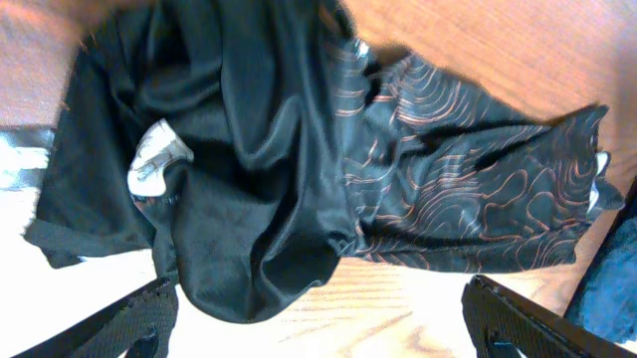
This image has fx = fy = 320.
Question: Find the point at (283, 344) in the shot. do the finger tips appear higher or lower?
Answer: higher

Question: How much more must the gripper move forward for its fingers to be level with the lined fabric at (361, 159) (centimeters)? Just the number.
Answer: 13

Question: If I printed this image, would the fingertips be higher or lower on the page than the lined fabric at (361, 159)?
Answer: lower

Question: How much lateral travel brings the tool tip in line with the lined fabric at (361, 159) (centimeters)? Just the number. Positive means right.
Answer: 3

